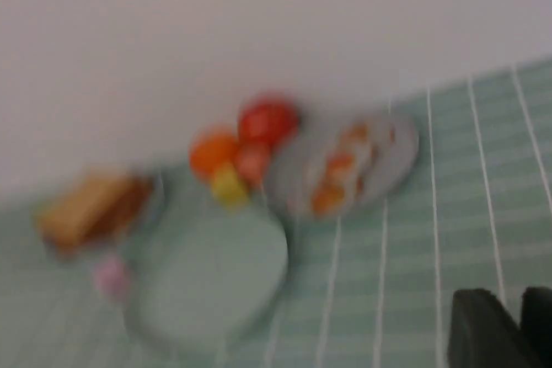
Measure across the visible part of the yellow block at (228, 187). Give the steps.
True size ≈ 3.8 cm
Edges: (214, 197), (241, 180)
Size in the image = sqrt((241 - 214)^2 + (197 - 180)^2) = 32 px
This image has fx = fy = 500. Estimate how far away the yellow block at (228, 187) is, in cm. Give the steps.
Depth = focal length * true size / size in the image = 500 * 3.8 / 32 = 59.4 cm
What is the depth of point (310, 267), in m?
0.488
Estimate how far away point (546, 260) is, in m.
0.390
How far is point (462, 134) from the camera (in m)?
0.530
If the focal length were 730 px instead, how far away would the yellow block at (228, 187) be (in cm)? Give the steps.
Depth = focal length * true size / size in the image = 730 * 3.8 / 32 = 86.7 cm
